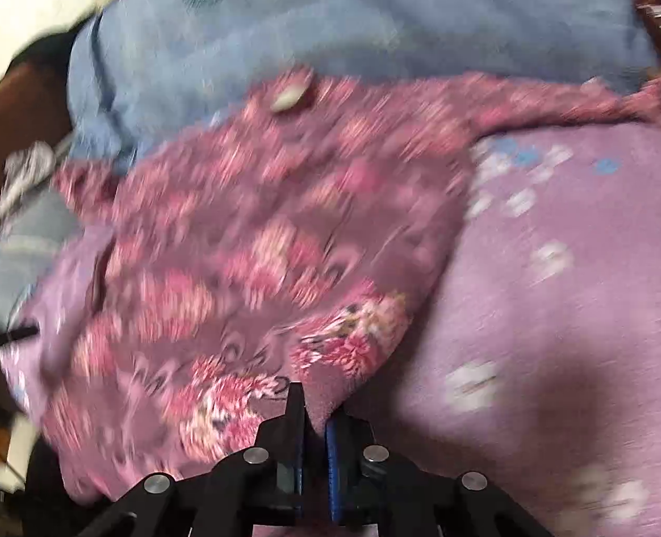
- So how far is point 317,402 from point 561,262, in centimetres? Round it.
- They're about 16 centimetres apart.
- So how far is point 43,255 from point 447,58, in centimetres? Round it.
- They're about 74 centimetres apart.
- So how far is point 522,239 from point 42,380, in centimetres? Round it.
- They're about 38 centimetres apart.
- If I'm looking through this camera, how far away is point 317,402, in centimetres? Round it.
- Depth: 9 centimetres.
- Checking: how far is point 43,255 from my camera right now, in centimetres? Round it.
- That's 42 centimetres.
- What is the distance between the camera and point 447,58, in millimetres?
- The depth is 351 millimetres.
